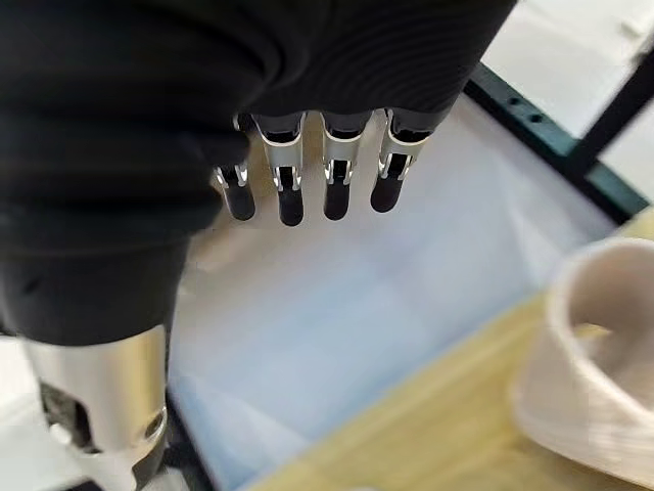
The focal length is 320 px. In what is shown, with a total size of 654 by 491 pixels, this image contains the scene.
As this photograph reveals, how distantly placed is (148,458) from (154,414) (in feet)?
0.04

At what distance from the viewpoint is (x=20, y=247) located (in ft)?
0.16

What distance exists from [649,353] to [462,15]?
0.28 meters

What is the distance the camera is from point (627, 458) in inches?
6.75

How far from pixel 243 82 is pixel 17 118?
31mm

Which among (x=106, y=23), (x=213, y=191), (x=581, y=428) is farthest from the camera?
(x=581, y=428)

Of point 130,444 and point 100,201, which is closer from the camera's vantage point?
point 100,201

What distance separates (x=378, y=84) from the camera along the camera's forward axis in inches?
2.96

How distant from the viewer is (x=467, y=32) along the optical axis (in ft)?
0.21

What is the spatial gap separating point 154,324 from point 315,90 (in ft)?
0.21

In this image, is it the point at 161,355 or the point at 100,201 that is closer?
the point at 100,201

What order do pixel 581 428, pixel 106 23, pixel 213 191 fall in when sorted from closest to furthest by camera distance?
pixel 106 23, pixel 213 191, pixel 581 428

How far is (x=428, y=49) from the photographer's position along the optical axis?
0.07 meters

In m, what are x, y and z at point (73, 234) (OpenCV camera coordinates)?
(-0.037, -0.004, 0.050)

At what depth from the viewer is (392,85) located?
0.08m

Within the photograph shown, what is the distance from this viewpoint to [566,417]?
198 millimetres

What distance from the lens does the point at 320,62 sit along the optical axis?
0.07 metres

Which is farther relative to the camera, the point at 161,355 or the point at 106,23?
the point at 161,355

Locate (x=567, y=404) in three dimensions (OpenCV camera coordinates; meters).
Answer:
(0.155, 0.087, 0.195)

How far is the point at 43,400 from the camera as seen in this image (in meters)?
0.07

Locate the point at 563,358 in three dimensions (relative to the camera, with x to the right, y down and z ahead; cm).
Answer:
(14.7, 5.7, 18.8)

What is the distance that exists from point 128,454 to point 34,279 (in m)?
0.05
